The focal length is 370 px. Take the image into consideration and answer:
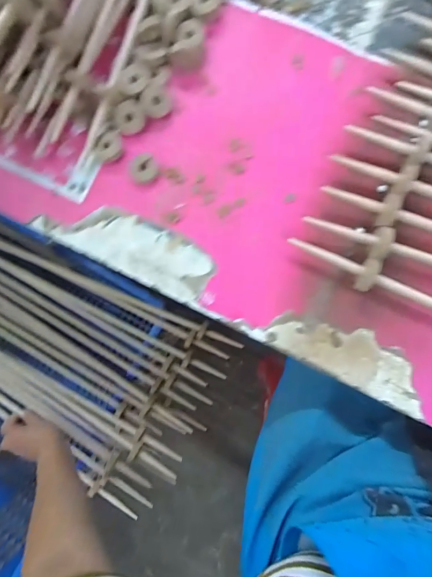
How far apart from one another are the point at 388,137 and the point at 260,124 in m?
0.141

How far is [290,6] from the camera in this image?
17.10 inches

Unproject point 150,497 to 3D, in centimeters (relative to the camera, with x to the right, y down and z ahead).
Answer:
(-18.2, 58.0, 104.9)

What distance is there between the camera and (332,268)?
1.334 ft

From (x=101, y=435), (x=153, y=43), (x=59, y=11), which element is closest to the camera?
(x=59, y=11)

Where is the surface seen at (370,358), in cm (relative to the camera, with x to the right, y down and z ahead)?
(16.6, 7.4, 40.7)

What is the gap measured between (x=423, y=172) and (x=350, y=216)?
0.087 metres

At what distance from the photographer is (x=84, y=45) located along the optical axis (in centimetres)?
41.2

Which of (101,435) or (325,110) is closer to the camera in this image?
(325,110)

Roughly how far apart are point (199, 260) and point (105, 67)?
25.4cm

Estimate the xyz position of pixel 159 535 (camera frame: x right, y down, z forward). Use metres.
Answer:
(-0.157, 0.682, 1.045)

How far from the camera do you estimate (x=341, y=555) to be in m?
0.234

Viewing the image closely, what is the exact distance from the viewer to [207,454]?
3.373ft

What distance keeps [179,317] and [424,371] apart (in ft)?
1.302

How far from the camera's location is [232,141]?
43.2 centimetres

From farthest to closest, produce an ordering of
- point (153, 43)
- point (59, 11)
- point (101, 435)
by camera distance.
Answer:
1. point (101, 435)
2. point (153, 43)
3. point (59, 11)

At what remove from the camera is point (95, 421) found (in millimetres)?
677

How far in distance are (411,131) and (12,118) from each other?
1.459ft

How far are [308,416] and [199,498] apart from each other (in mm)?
719

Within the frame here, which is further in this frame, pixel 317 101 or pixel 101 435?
pixel 101 435

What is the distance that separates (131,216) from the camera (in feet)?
1.429

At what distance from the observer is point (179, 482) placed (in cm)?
104.3

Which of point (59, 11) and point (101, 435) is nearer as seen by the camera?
point (59, 11)
